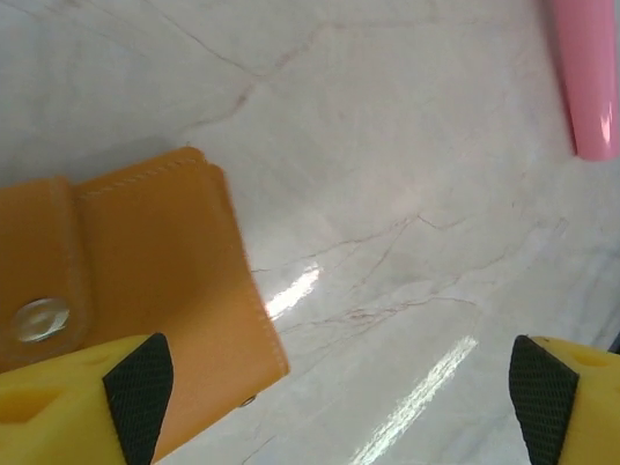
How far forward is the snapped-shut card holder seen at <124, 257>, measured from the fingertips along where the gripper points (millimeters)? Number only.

29

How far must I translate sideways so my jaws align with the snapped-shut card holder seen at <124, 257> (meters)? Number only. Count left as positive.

0.055

